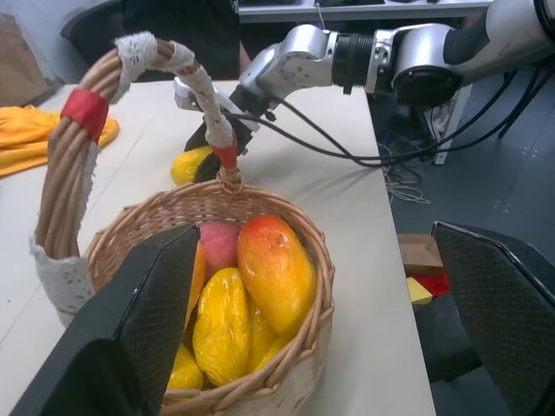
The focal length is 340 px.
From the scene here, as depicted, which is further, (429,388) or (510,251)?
(429,388)

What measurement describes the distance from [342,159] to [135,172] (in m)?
0.30

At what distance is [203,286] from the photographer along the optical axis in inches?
11.68

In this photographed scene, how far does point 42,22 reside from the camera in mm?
768

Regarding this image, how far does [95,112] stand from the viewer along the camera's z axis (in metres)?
0.13

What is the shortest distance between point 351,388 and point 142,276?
25.4 centimetres

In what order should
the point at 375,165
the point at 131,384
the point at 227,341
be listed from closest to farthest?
the point at 131,384 → the point at 227,341 → the point at 375,165

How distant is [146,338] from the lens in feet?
0.21

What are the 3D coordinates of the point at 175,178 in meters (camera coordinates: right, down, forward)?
(-0.130, -0.039, 0.440)

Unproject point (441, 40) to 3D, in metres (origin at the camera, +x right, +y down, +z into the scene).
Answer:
(0.159, -0.163, 0.326)

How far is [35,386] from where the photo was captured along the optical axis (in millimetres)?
51

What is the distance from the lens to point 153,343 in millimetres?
67

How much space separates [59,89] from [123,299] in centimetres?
88.3

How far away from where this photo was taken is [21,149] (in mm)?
549

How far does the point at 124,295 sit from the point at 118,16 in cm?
108.4

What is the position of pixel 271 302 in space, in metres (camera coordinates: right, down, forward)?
(-0.004, 0.067, 0.247)

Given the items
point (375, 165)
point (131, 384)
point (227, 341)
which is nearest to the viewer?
point (131, 384)

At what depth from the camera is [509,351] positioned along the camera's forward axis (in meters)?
0.07

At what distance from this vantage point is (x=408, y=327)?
306 millimetres

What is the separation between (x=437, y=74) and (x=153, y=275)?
344 millimetres

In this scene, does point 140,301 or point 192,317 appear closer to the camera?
point 140,301

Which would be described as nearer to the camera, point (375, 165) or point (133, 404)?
point (133, 404)

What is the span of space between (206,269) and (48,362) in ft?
0.83
